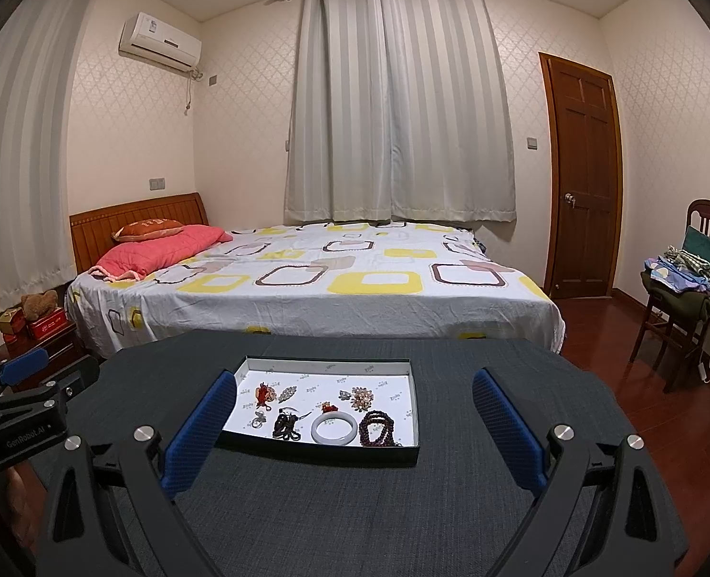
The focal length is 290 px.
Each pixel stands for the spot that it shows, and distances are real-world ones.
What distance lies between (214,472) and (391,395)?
309 mm

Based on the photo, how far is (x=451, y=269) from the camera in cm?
91.6

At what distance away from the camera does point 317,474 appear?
1.071 ft

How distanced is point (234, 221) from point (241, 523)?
2315 mm

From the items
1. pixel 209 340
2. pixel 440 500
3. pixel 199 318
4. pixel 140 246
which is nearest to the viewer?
pixel 440 500

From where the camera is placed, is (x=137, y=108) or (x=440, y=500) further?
(x=137, y=108)

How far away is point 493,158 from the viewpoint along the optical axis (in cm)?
172.2

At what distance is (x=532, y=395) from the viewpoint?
42.7 centimetres

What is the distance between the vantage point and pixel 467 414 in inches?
16.35

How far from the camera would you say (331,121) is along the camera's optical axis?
1.79 meters

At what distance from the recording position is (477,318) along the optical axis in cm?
68.1

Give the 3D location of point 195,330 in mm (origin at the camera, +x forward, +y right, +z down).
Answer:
(770, -469, 125)

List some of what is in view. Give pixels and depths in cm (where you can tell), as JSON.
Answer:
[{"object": "chair", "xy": [673, 301]}, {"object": "bed", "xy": [332, 287], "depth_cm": 80.1}, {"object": "black bead strand", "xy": [285, 425]}, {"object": "shallow black tray", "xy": [327, 360], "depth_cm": 53.5}, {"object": "wooden door", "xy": [584, 172], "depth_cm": 162.2}, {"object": "dark red bead bracelet", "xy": [378, 428]}]

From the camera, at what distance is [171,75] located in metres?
1.56

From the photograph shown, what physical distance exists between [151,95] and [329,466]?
8.213ft

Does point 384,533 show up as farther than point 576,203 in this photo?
No

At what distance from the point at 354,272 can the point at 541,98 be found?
206.2 cm

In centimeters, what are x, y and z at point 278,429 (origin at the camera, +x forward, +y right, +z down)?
(39.6, -11.5, 21.3)
